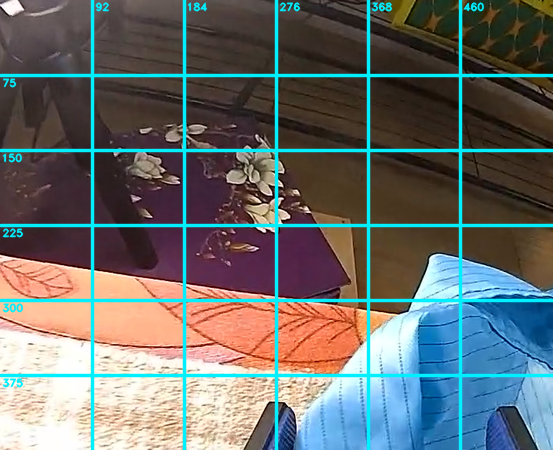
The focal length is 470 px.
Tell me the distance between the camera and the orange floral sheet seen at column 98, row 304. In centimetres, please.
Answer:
15.5 cm.
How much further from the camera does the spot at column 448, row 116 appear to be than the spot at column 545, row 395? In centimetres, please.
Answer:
75.1 cm.
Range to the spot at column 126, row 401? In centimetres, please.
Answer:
11.6 cm.
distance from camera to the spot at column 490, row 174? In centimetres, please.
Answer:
80.3 cm.
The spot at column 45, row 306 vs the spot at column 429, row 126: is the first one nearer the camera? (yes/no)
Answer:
Yes.
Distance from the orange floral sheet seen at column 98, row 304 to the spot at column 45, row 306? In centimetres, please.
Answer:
2.0 cm.
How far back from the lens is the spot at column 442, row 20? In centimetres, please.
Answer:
53.8 cm.
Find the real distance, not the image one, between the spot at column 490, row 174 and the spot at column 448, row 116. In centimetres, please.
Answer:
16.0 cm.
